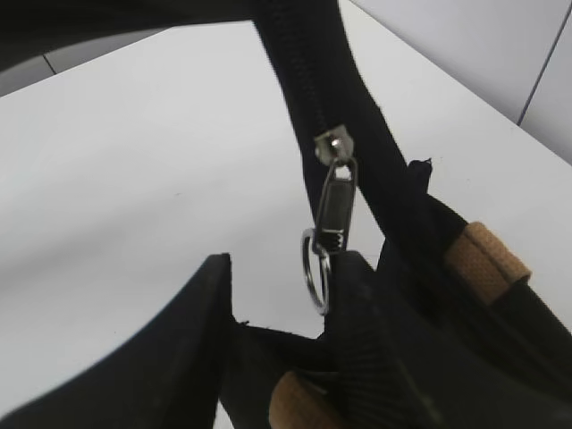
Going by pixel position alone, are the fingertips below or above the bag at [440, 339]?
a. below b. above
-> b.
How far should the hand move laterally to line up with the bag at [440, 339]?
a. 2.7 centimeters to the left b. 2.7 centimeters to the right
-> b.
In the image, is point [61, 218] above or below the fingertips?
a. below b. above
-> b.
